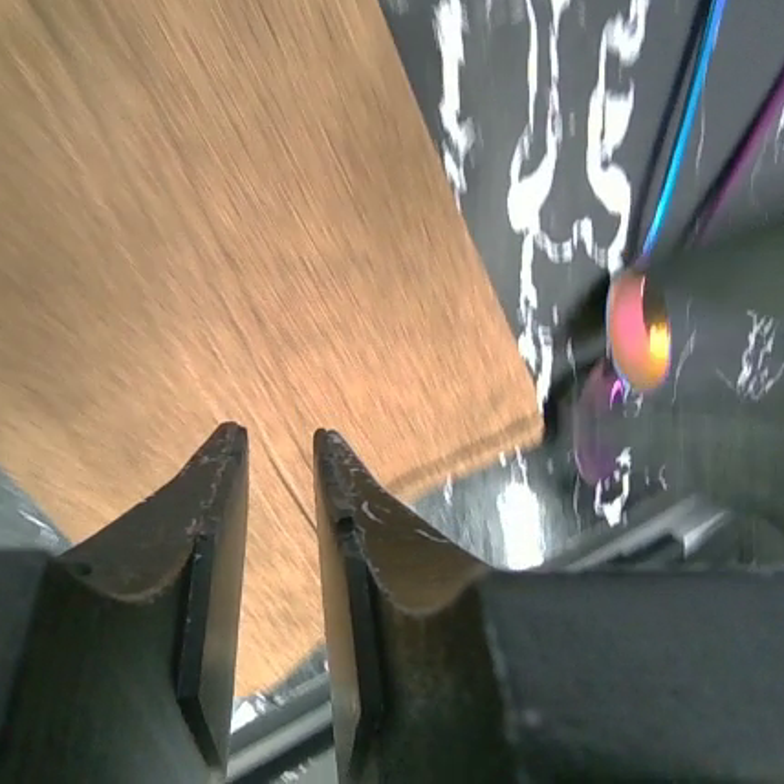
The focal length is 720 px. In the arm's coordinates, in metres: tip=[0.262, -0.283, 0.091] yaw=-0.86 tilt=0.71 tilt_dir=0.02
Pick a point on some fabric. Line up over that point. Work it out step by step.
Fabric: at (105, 160)
Where the gripper would land: (165, 339)
Offset right in the picture ≈ -0.014 m
Offset up in the picture ≈ 0.053 m
Picture right, in the arm's axes = (cos(yaw), sin(yaw)) = (cos(-0.86), sin(-0.86)) = (0.652, -0.758)
Picture up, in the arm's axes = (-sin(yaw), cos(yaw)) = (0.758, 0.652)
Move = offset right × picture right + offset up × picture up = -0.014 × (0.652, -0.758) + 0.053 × (0.758, 0.652) = (0.031, 0.045) m
Target = tip + move = (0.262, -0.283) + (0.031, 0.045) = (0.293, -0.238) m
Distance to move = √(0.031² + 0.045²) = 0.055 m
Already lined up (within 0.02 m)? 0.055 ≥ 0.02, so no
